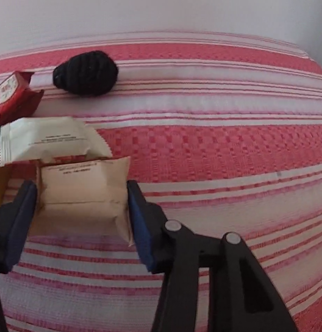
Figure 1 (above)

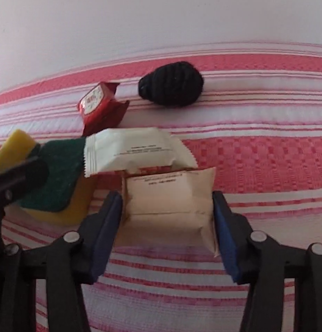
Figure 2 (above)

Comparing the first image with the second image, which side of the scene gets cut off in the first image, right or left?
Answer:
left
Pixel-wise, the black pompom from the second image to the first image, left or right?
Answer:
left
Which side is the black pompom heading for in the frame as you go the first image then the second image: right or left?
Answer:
right
